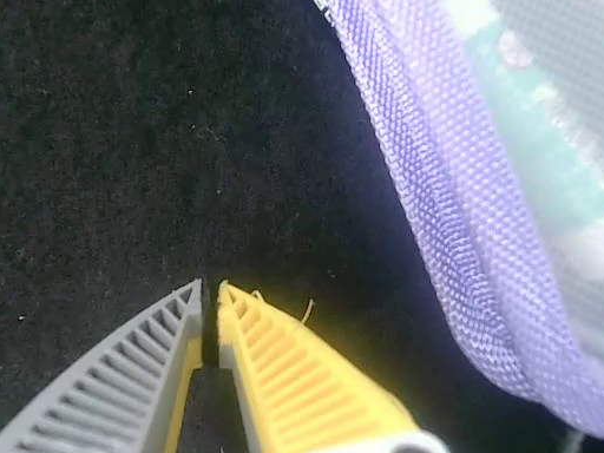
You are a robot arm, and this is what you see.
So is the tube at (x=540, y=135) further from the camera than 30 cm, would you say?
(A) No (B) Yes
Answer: (A) No
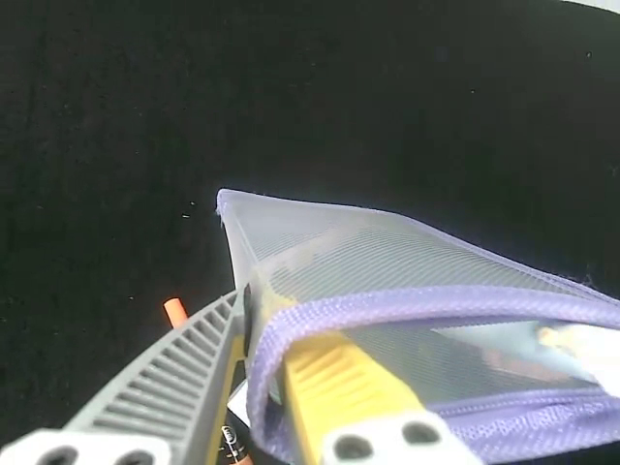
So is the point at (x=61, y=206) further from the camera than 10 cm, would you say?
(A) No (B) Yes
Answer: (B) Yes
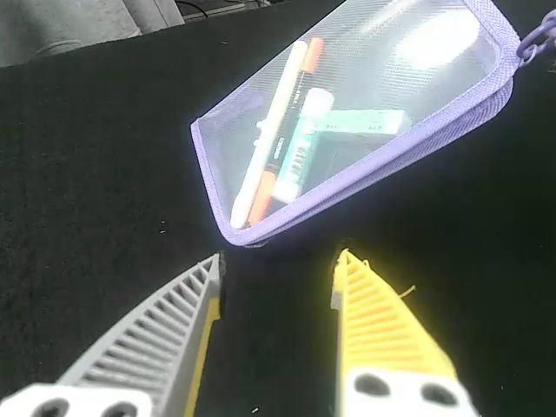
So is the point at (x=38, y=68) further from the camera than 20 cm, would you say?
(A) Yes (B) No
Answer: (A) Yes
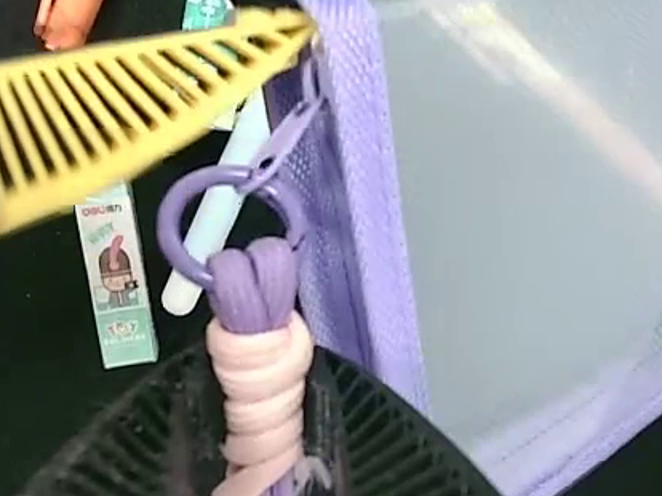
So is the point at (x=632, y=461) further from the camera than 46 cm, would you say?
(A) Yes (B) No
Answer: (B) No
